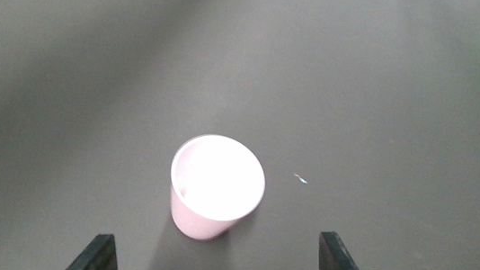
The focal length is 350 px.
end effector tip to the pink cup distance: 153 mm
